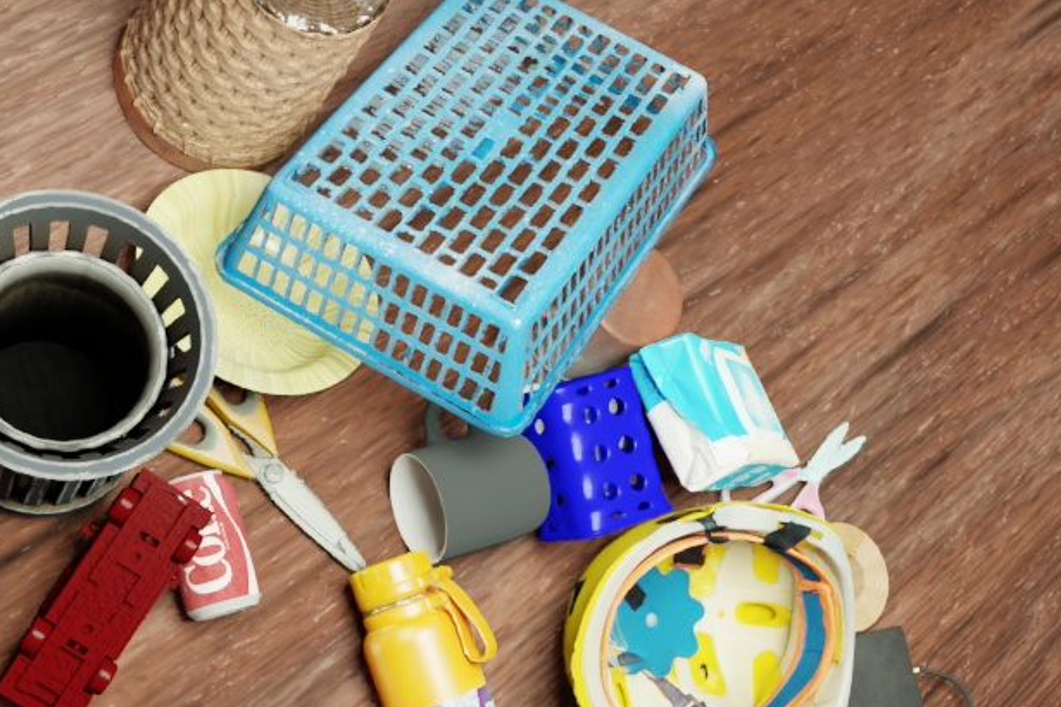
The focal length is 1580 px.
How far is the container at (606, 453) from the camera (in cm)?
119.7
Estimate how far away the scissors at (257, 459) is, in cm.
115.1
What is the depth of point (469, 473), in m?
1.135
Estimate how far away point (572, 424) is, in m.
1.241
